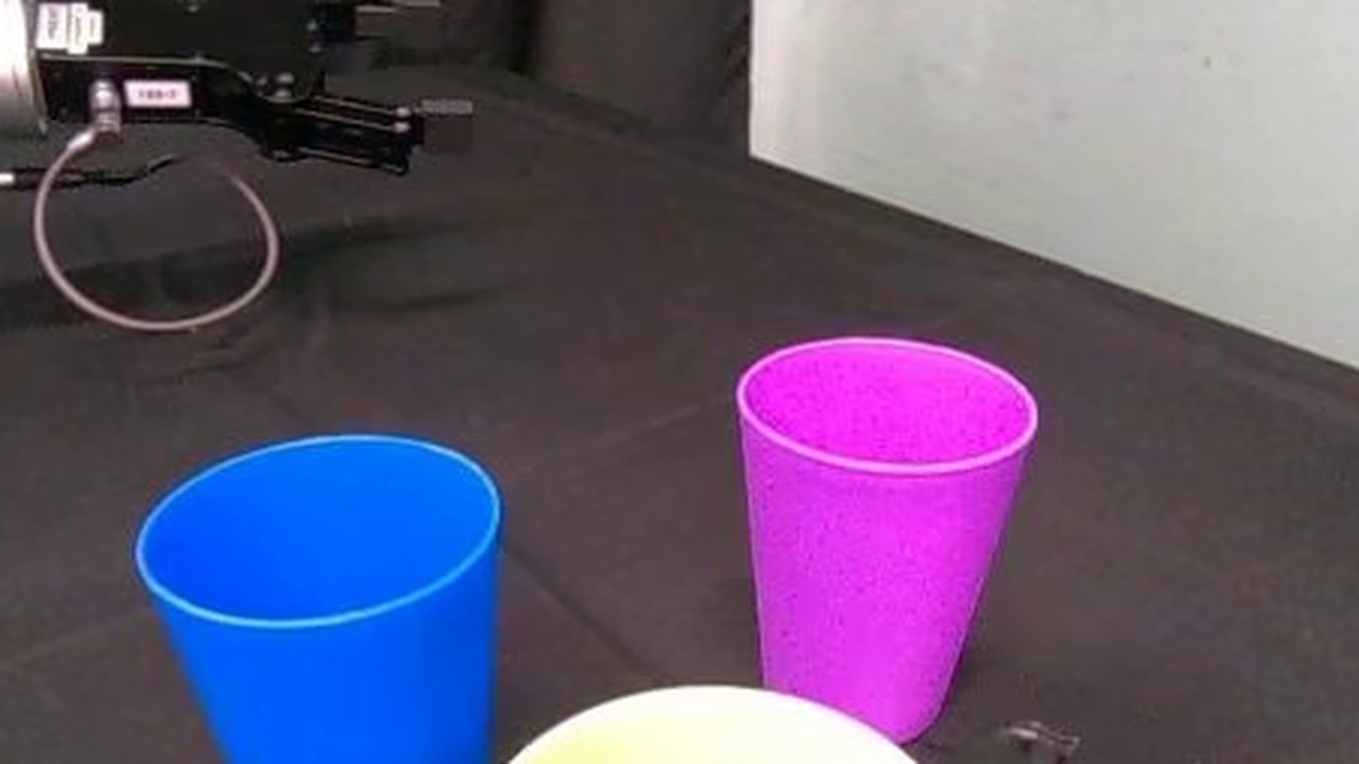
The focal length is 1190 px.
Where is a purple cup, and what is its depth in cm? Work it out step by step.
Position in the image: (882, 597)
Edges: (747, 484), (987, 564)
Apparent span = √((987 - 747)² + (564 - 484)²) = 253 px
True span ≈ 5.3 cm
Depth = focal length · true span / apparent span = 1190 · 5.3 / 253 = 24.9 cm
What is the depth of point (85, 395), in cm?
43.3
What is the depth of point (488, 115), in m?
0.776
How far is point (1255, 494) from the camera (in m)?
0.380
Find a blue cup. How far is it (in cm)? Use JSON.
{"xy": [323, 573], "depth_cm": 24.8}
